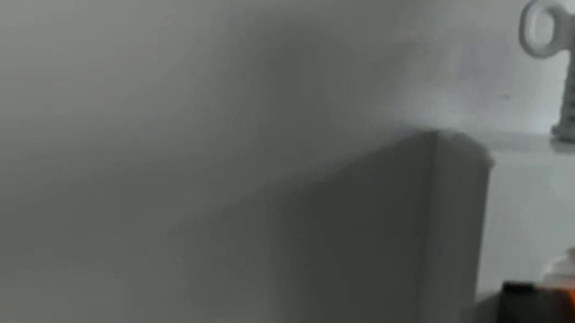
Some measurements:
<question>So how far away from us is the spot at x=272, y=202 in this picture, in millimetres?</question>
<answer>~197 millimetres</answer>
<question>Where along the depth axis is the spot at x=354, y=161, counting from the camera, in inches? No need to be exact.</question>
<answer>~8 inches</answer>
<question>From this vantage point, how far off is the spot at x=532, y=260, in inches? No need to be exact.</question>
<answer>~6 inches</answer>
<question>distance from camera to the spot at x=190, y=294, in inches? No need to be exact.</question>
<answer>~8 inches</answer>
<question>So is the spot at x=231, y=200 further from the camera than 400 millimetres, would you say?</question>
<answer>no</answer>
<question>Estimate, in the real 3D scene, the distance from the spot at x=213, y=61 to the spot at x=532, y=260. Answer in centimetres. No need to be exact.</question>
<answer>~8 centimetres</answer>
